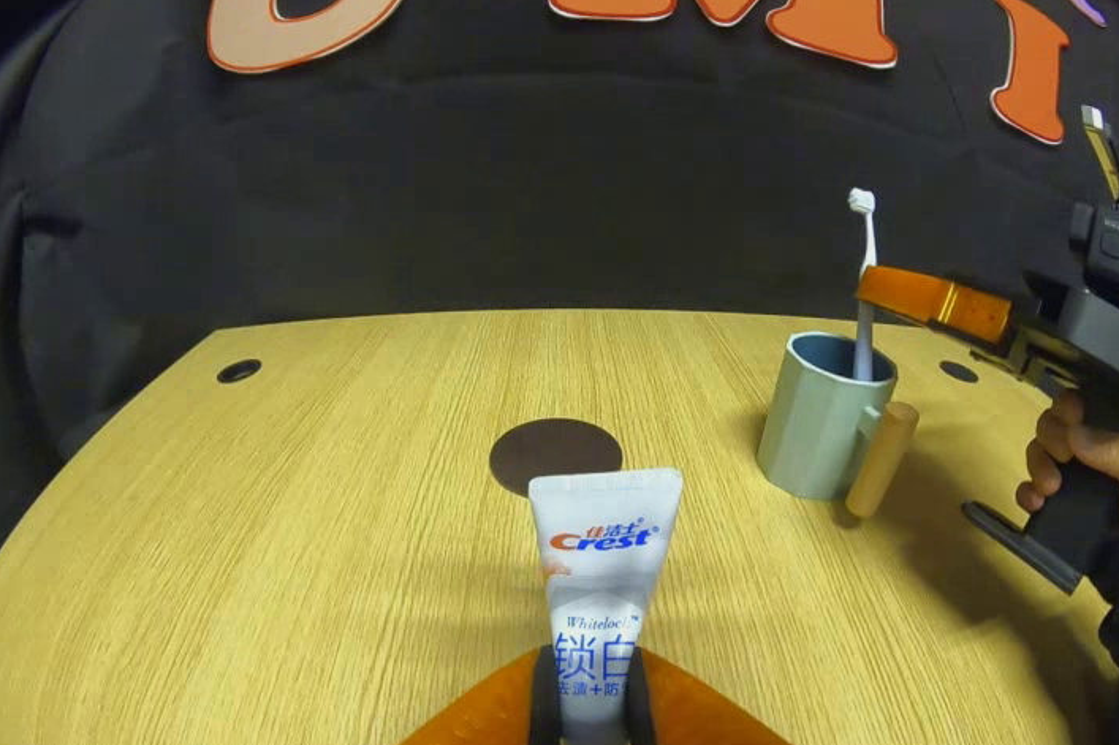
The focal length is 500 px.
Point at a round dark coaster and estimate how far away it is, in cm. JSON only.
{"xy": [553, 445], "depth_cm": 38.3}
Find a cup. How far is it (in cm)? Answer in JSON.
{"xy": [841, 429], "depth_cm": 30.3}
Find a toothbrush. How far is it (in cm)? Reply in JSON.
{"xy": [863, 369], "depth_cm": 29.6}
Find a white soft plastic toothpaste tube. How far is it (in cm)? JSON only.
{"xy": [610, 548], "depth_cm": 12.6}
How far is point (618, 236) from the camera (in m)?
0.591
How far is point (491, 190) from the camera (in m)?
0.538
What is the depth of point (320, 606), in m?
0.241
